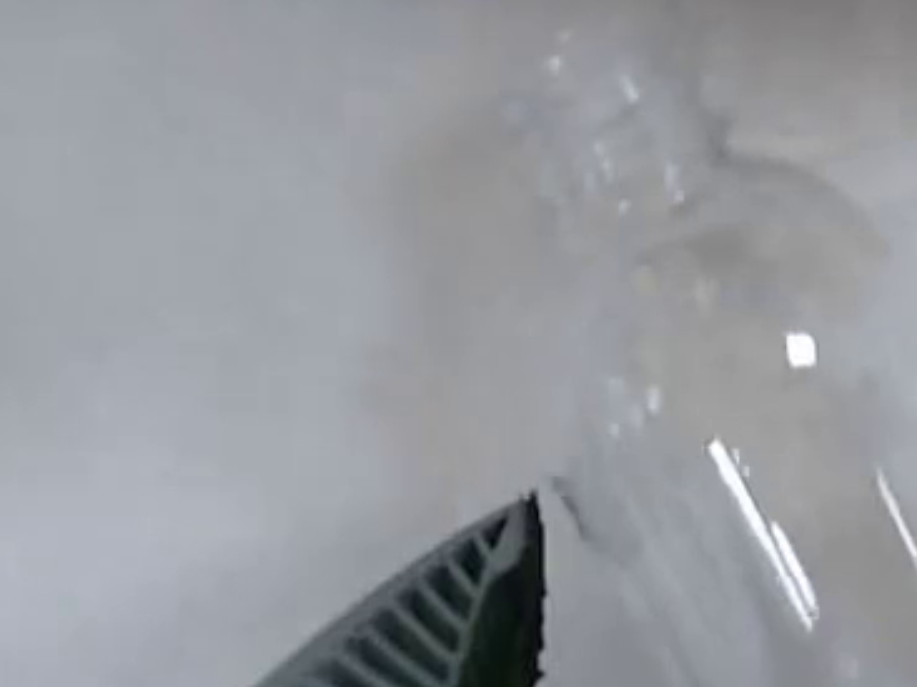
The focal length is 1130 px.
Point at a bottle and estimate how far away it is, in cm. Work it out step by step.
Location: (810, 572)
Edge pixels: (597, 548), (911, 421)
Size in pixels = √((911 - 597)² + (548 - 421)²) = 339 px
True size ≈ 4.4 cm
Distance from the camera = focal length × true size / size in pixels = 1130 × 4.4 / 339 = 14.7 cm
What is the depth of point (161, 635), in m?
0.149
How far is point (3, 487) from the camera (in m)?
0.142
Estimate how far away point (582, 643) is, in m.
0.153
